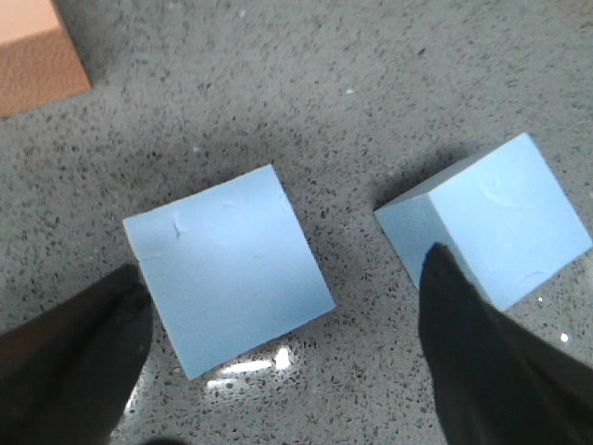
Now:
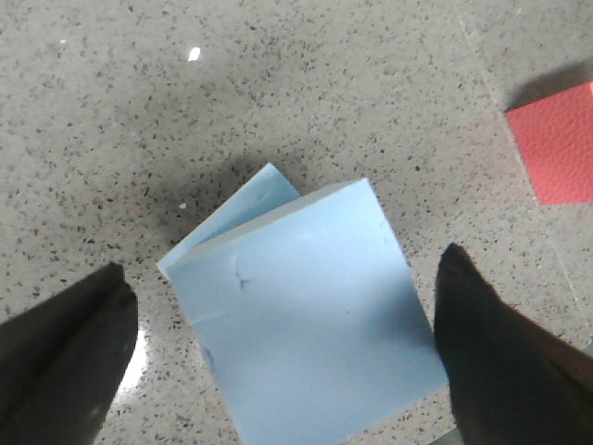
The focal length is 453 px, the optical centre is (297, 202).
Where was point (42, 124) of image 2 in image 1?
[298, 75]
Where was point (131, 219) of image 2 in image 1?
[350, 171]
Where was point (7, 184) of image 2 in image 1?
[261, 115]
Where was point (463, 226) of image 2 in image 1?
out of view
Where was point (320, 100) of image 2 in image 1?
[519, 114]
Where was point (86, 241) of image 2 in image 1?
[312, 180]
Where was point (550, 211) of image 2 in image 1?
out of view
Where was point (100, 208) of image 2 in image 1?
[328, 155]
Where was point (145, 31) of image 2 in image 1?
[390, 23]
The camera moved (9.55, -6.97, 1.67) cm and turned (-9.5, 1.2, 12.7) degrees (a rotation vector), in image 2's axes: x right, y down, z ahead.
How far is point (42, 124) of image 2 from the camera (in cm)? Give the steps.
Same point in image 1: (298, 75)
Lens distortion: small
Without the rotation = (298, 75) rotated by (9.5, -1.2, -12.7) degrees = (250, -6)
Parallax in x = 250 - 42 = 208 px
Pixels from centre = 250 - 297 = -47 px
Depth = (focal length * move right - pixels from centre * move ahead) / parallax = (453 * 9.55 - (-47) * 1.67) / 208 = (4326.15 - (-78.49)) / 208 = 4404.64 / 208 = 21.2 cm
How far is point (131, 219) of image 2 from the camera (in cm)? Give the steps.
Same point in image 1: (350, 171)
Lens distortion: small
Without the rotation = (350, 171) rotated by (9.5, -1.2, -12.7) degrees = (325, 84)
Parallax in x = 325 - 131 = 194 px
Pixels from centre = 325 - 297 = 28 px
Depth = (focal length * move right - pixels from centre * move ahead) / parallax = (453 * 9.55 - 28 * 1.67) / 194 = (4326.15 - 46.76) / 194 = 4279.39 / 194 = 22.1 cm
